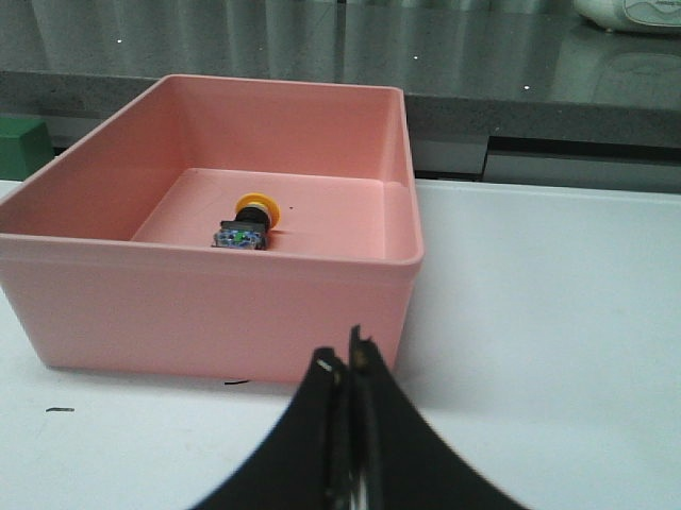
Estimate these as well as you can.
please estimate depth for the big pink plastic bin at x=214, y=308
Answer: 0.285 meters
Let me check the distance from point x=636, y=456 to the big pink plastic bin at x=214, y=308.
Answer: 0.245 meters
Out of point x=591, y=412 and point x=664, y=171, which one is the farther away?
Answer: point x=664, y=171
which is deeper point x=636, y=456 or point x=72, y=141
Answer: point x=72, y=141
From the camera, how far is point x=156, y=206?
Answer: 0.498 meters
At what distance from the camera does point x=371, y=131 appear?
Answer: 0.542 meters
